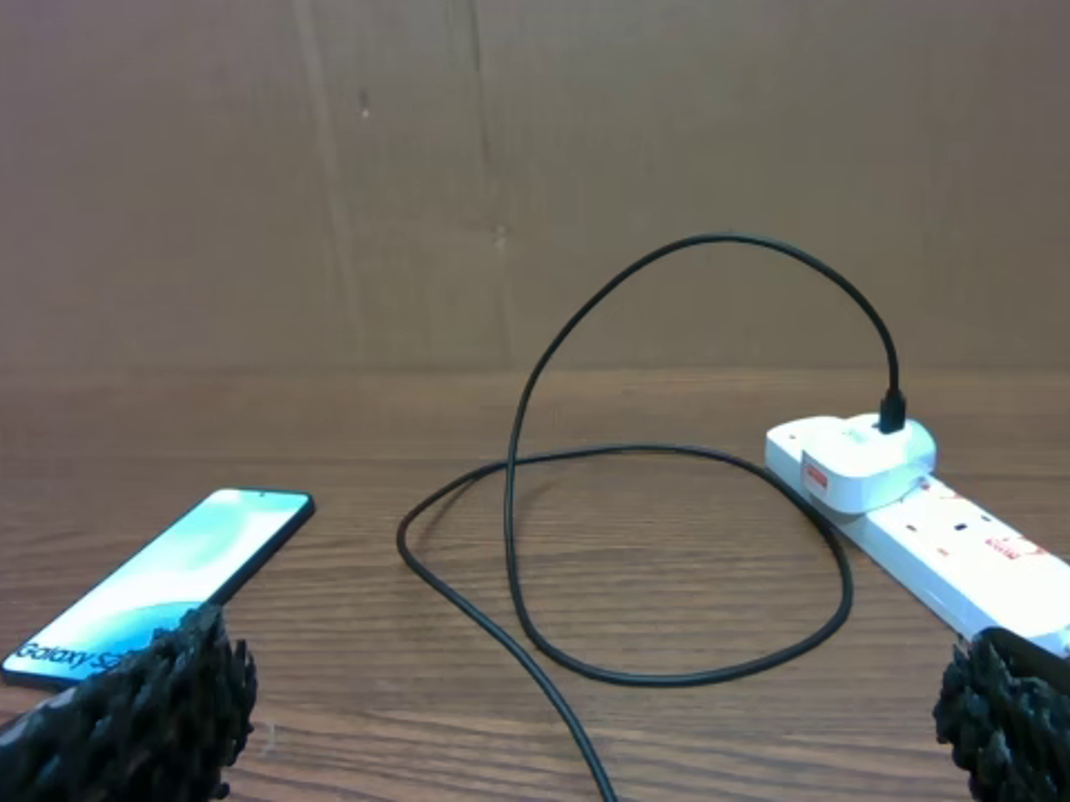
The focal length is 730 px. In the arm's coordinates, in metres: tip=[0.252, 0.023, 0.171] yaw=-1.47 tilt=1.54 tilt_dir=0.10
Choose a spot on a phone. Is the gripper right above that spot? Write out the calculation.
Phone: at (192, 566)
Spot straight below the gripper: below the picture
Offset right in the picture: about -0.248 m
Offset up in the picture: about 0.249 m
Picture right, in the arm's axes = (cos(yaw), sin(yaw)) = (cos(-1.47), sin(-1.47)) = (0.101, -0.995)
Picture up, in the arm's axes = (-sin(yaw), cos(yaw)) = (0.995, 0.101)
Move = offset right * picture right + offset up * picture up = -0.248 * (0.101, -0.995) + 0.249 * (0.995, 0.101) = (0.223, 0.272) m
New position = tip + move = (0.252, 0.023) + (0.223, 0.272) = (0.475, 0.295) m
Length of the move = sqrt(0.223^2 + 0.272^2) = 0.352 m
Lined up (within 0.02 m)? 0.352 >= 0.02, so no
